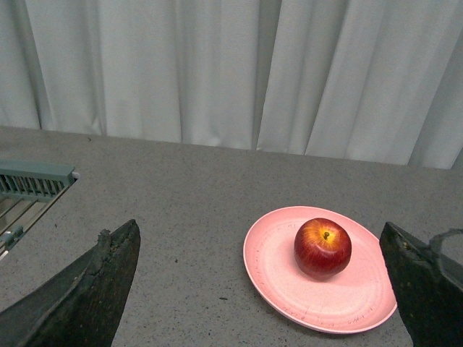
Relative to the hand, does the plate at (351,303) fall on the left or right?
Right

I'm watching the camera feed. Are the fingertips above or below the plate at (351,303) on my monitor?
Above

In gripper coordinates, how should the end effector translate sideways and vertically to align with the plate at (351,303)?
Right 0.153 metres; down 0.276 metres

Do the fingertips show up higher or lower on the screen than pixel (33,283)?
Higher

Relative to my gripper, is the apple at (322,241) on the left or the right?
Right

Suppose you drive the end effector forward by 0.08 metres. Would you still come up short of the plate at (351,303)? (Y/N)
Y

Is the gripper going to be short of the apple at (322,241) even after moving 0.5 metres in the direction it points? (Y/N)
N

